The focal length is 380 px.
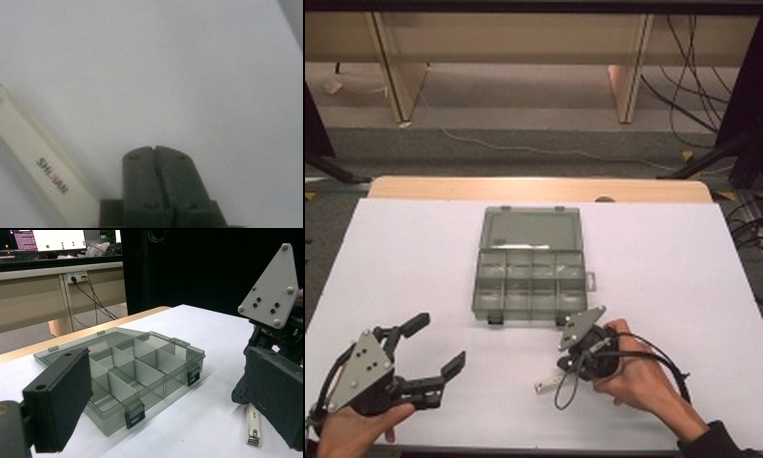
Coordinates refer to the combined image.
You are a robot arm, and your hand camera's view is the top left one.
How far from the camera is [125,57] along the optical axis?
13.1 cm

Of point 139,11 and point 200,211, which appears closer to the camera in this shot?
point 200,211

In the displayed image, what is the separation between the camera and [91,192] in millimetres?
112

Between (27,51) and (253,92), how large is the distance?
0.253 ft

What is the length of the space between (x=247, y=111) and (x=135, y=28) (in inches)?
1.86

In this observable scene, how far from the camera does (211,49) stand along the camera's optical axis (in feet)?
0.45

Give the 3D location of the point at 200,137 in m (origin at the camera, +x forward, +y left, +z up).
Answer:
(0.124, -0.016, -0.008)

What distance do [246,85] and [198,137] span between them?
0.084ft

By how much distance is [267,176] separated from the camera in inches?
4.83

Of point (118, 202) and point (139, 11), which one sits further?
point (139, 11)

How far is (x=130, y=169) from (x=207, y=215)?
0.92 inches

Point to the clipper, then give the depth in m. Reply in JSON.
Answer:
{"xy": [37, 163], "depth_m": 0.108}

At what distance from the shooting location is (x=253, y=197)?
12.0 cm

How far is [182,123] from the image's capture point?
4.94 inches

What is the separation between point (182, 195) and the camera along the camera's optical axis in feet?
0.26

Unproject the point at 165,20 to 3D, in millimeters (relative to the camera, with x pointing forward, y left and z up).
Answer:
(138, -5, 33)

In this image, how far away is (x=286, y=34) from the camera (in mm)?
143

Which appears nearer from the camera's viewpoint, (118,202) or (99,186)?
(118,202)
